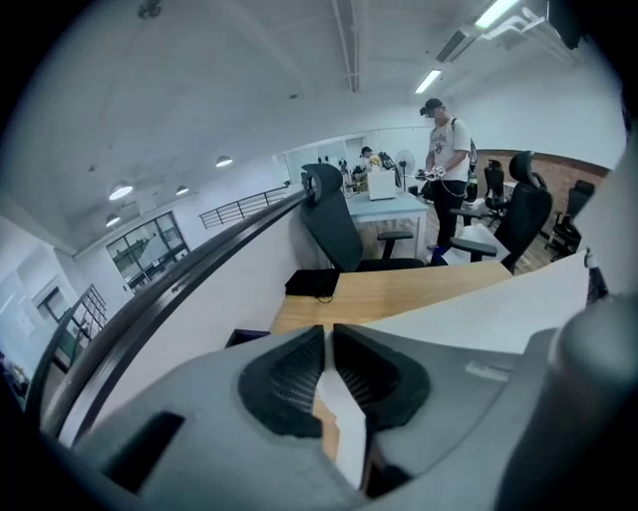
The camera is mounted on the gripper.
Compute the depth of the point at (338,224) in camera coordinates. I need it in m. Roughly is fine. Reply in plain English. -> 0.7 m from the camera.
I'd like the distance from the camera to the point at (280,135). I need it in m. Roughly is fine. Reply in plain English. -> I'd say 3.8 m.
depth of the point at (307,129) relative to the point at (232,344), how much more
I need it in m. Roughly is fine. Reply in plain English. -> Just about 3.5 m.
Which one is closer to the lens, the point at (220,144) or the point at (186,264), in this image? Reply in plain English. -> The point at (186,264) is nearer.
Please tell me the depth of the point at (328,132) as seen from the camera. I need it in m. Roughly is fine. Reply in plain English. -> Estimated at 3.9 m.
